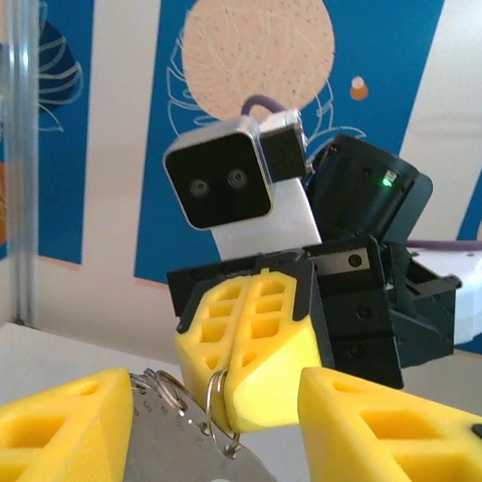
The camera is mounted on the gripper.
The lateral offset of the strip near 174,442 from the gripper fingertips is 1.4 cm left.
Ignoring sideways offset, the strip near 174,442 is ahead of the fingertips along the approach axis by 2.0 cm.
